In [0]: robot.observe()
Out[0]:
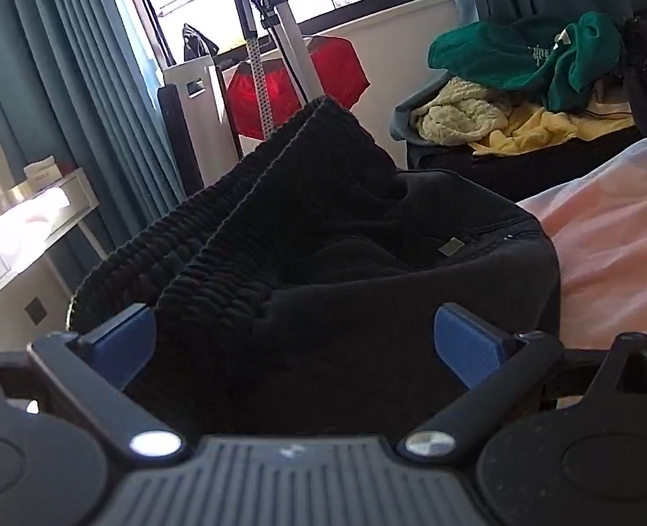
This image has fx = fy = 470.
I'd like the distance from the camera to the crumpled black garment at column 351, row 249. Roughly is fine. 0.3 m
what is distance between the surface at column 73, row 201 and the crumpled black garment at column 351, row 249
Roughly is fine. 1.5 m
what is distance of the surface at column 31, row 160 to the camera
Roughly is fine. 1.6 m
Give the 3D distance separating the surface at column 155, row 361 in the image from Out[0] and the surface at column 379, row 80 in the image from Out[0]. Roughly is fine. 1.5 m
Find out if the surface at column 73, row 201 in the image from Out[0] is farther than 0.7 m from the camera yep
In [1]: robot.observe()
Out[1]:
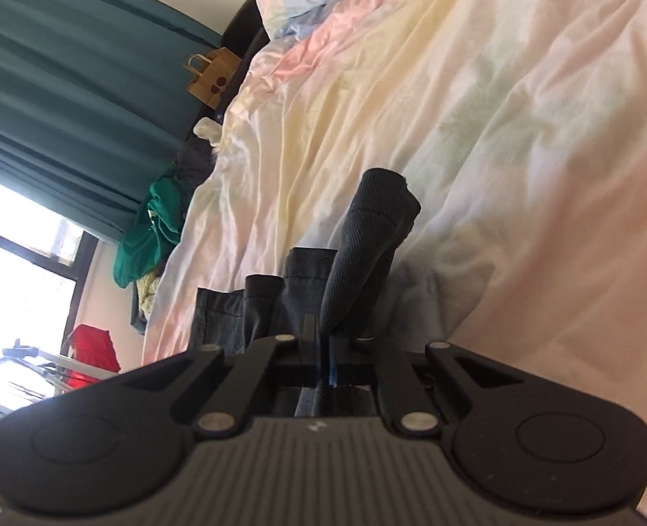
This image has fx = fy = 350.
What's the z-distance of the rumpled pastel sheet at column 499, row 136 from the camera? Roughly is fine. 0.2 m
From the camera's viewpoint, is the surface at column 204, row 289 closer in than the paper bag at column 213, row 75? yep
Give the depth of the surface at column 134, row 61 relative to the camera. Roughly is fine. 1.4 m
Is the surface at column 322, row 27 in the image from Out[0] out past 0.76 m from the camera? yep
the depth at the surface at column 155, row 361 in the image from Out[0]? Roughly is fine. 0.2 m
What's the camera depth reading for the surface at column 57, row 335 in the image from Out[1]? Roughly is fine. 1.5 m
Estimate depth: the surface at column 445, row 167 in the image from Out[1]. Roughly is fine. 0.2 m
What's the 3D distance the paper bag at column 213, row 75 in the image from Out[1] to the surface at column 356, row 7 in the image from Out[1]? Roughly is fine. 1.2 m
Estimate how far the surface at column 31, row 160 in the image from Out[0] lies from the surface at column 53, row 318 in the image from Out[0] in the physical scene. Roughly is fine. 0.7 m
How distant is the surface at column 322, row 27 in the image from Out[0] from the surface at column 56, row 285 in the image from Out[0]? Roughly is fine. 1.5 m
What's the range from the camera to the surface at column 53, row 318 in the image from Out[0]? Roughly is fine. 1.7 m
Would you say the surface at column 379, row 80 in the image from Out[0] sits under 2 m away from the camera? yep
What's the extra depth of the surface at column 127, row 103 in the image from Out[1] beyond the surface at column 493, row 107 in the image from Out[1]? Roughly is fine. 1.2 m
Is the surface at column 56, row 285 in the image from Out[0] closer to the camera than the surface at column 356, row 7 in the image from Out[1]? nope
